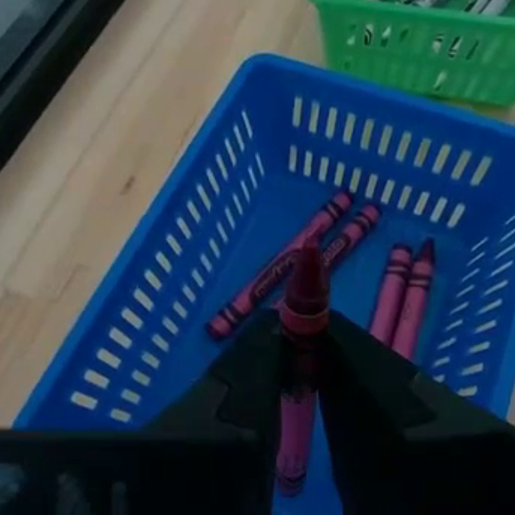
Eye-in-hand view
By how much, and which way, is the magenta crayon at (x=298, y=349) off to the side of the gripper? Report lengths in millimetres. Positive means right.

-3

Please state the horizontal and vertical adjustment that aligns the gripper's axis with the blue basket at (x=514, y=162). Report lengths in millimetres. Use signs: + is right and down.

(+73, -28)

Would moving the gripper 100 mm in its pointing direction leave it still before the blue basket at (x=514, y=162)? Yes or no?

No.

